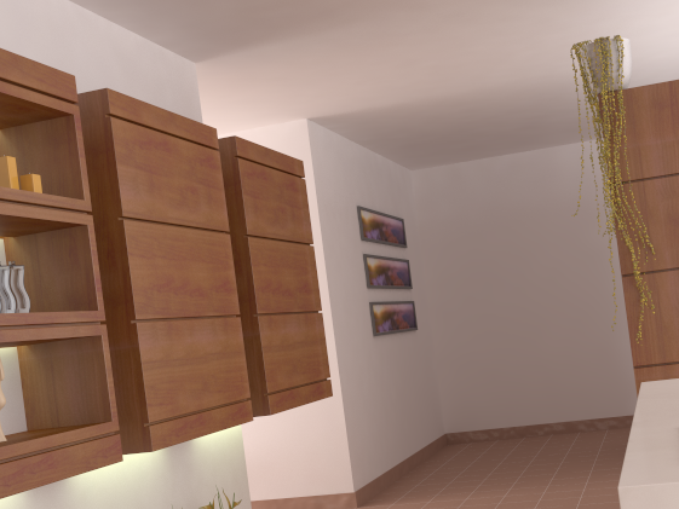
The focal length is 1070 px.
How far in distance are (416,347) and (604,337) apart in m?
1.66

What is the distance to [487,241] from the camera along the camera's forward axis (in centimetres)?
956

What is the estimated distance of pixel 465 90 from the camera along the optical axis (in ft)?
21.8

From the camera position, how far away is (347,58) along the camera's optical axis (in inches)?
219

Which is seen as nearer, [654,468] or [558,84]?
[654,468]

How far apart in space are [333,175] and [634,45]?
7.21 feet

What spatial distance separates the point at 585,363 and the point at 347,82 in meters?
4.26

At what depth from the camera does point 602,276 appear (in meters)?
9.25

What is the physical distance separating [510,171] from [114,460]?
6.80 metres

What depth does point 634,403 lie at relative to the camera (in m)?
9.14

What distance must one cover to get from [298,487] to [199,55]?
300cm

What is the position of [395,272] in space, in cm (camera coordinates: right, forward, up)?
(45, 859, -15)

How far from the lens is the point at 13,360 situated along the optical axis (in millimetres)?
3330

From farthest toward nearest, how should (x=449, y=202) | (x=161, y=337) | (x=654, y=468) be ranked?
(x=449, y=202), (x=161, y=337), (x=654, y=468)

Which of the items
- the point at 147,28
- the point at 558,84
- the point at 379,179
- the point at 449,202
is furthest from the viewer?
the point at 449,202

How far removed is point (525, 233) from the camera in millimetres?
9459

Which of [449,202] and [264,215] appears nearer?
[264,215]

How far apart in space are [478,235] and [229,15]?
210 inches

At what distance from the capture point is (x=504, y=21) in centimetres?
523

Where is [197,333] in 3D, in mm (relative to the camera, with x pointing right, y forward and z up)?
(-521, 3943, -290)

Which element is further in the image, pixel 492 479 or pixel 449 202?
pixel 449 202

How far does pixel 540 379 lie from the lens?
369 inches

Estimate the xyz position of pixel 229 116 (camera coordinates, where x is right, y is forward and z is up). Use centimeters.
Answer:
(-67, 657, 83)
